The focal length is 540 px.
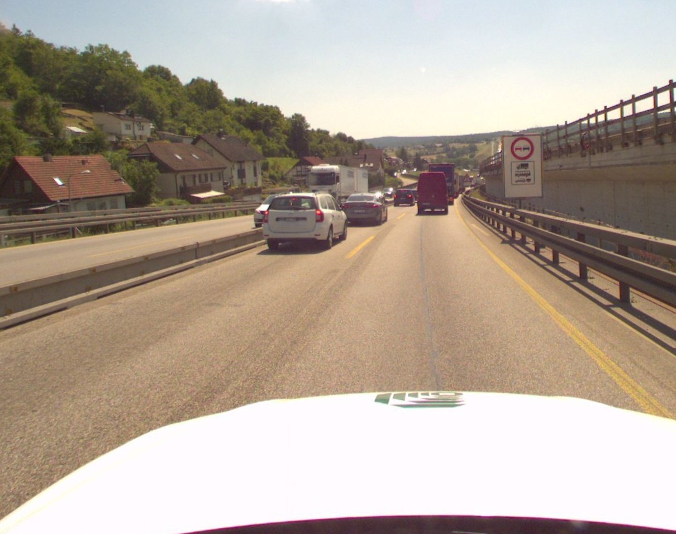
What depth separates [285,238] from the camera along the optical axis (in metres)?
13.7

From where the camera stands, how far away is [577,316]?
6.35 meters

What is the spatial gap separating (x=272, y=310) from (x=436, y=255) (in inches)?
249

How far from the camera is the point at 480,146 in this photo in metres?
16.3

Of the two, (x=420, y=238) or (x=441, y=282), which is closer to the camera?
(x=441, y=282)

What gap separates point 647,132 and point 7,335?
1679cm

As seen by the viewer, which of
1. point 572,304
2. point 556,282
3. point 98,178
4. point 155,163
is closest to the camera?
point 572,304

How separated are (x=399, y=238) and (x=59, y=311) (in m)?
11.3

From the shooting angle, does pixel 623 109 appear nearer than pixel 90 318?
No

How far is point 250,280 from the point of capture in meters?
10.0

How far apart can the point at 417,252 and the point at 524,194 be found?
5.02 m

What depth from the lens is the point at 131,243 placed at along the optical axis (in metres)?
18.6

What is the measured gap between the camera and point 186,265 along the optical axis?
38.0ft

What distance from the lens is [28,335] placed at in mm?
6704

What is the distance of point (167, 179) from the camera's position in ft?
240

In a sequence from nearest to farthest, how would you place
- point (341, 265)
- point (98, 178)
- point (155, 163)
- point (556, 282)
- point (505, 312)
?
point (505, 312) → point (556, 282) → point (341, 265) → point (98, 178) → point (155, 163)

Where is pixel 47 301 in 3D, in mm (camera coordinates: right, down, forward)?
(-3682, 377, 7792)

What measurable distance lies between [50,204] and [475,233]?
170ft

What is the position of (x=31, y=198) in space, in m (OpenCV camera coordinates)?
(-30.28, -7.25, 59.04)

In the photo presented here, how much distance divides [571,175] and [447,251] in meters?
16.3

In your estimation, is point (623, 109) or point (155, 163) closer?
point (623, 109)

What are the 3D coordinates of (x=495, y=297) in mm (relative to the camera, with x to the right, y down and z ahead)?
(2305, 429, 7692)

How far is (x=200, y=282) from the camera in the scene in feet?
33.3
